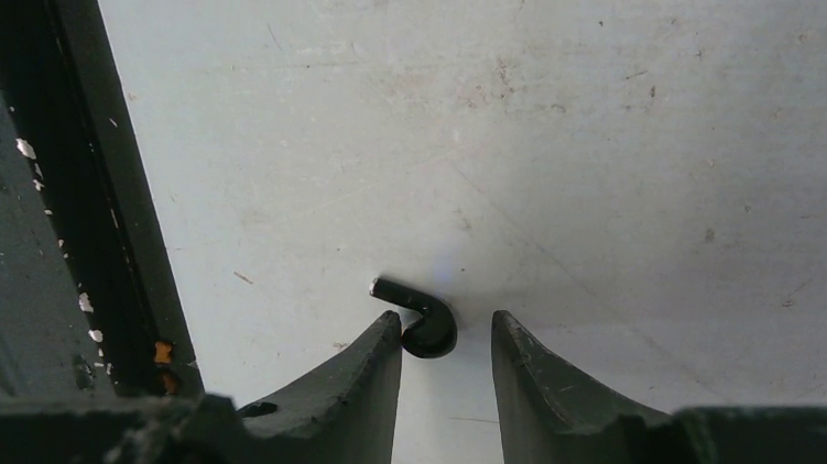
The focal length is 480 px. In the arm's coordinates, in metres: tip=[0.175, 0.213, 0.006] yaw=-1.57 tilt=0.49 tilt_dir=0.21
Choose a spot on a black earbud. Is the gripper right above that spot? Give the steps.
Black earbud: pixel (431, 335)
Spot straight below the gripper: (444, 321)
Offset right in the picture ≈ -0.004 m
Offset up in the picture ≈ -0.005 m
Picture right, in the arm's axes = (cos(yaw), sin(yaw)) = (cos(-1.57), sin(-1.57)) = (0.001, -1.000)
Picture up, in the arm's axes = (-sin(yaw), cos(yaw)) = (1.000, 0.001)
Move = offset right * picture right + offset up * picture up = -0.004 * (0.001, -1.000) + (-0.005) * (1.000, 0.001) = (-0.005, 0.004) m
New position = tip + move = (0.175, 0.213) + (-0.005, 0.004) = (0.170, 0.217) m
Distance to move = sqrt((-0.005)^2 + 0.004^2) = 0.006 m
Lined up (within 0.02 m)? 0.006 < 0.02, so yes
